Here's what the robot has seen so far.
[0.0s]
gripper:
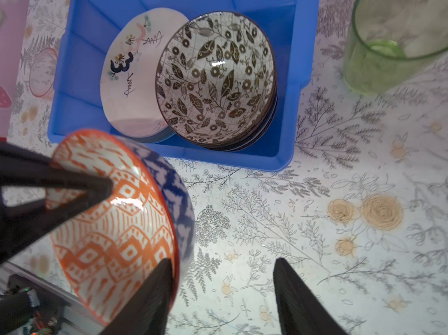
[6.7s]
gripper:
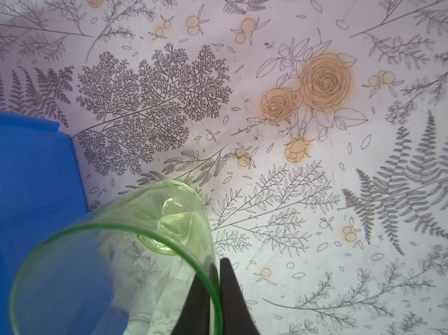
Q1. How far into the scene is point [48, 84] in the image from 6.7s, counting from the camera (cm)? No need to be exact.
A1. 17 cm.

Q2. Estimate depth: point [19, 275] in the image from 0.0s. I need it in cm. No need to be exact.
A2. 45 cm.

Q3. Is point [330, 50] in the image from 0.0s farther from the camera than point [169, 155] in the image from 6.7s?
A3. Yes.

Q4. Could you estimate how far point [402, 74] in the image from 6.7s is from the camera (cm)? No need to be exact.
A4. 16 cm.

